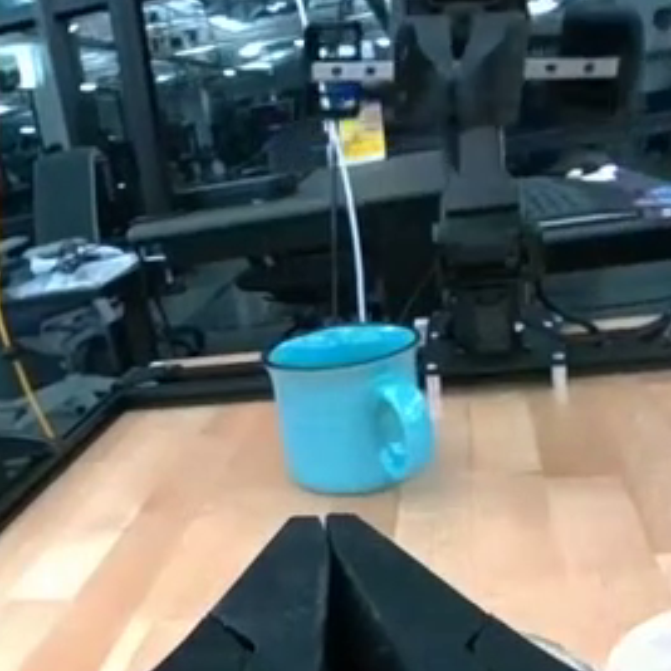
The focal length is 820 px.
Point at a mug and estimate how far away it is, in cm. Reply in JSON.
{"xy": [350, 410], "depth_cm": 52.7}
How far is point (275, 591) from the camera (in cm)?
8.2
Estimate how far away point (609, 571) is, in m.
0.427
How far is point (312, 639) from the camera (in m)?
0.072
